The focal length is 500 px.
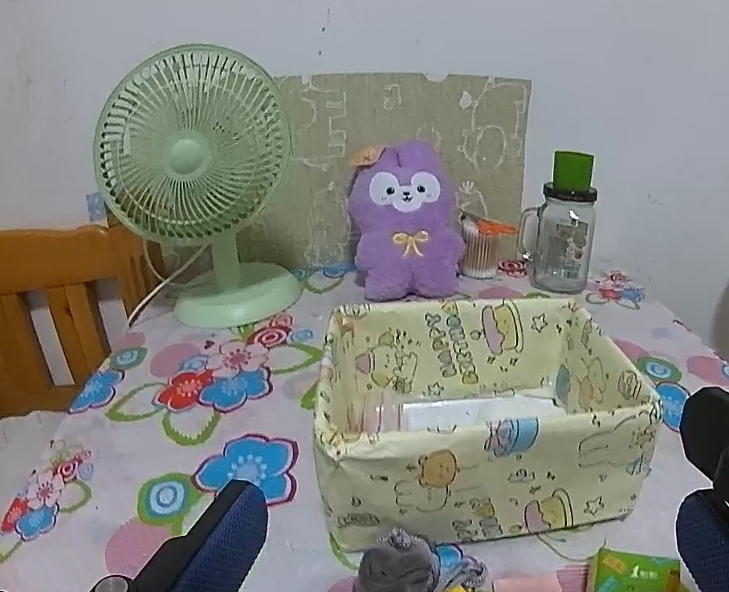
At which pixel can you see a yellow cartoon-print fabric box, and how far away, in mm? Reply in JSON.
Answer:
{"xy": [489, 490], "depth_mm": 249}

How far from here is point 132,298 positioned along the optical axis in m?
0.720

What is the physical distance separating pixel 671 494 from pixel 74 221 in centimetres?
86.4

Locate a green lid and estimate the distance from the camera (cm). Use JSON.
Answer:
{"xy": [574, 172], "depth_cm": 56.9}

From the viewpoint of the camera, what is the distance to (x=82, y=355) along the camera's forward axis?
76.7 centimetres

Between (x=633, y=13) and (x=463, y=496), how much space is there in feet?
2.431

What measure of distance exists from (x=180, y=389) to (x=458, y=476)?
1.065 ft

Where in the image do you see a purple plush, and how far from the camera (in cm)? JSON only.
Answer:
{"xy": [405, 225], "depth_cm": 60.8}

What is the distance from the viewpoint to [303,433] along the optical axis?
1.293ft

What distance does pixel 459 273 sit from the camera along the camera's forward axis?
27.52 inches

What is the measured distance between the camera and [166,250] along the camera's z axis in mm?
735

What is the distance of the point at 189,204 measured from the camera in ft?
1.600

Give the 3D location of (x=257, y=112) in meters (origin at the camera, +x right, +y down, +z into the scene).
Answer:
(-0.115, -0.186, 0.475)

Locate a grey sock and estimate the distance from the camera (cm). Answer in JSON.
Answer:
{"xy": [397, 578], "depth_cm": 21.5}

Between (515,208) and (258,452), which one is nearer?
(258,452)

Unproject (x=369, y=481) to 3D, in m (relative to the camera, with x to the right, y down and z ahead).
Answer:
(0.000, 0.094, 0.239)

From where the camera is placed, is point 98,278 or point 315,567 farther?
point 98,278

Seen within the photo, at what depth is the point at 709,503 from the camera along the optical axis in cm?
7.4

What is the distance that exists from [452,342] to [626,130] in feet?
1.768

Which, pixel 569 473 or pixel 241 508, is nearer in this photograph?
pixel 241 508

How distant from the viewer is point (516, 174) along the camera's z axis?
705 millimetres

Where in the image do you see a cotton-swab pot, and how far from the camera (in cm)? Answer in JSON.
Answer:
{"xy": [481, 249], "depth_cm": 66.1}

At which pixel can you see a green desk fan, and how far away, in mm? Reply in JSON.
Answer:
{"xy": [192, 169], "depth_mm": 466}
